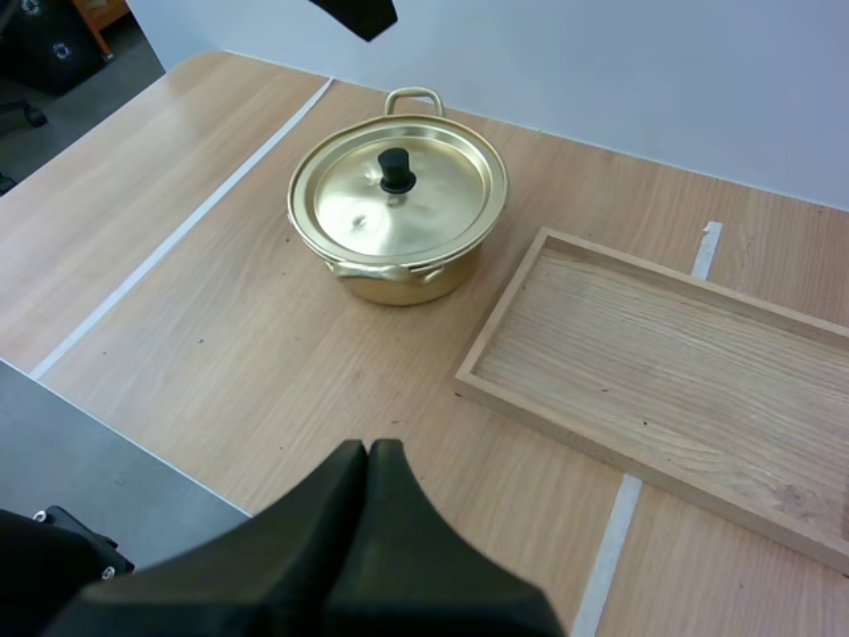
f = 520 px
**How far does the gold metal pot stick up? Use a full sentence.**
The gold metal pot rises 10.0 centimetres from the table.

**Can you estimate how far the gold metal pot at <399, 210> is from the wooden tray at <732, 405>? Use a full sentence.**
The straight-line distance between the wooden tray at <732, 405> and the gold metal pot at <399, 210> is 26.9 centimetres.

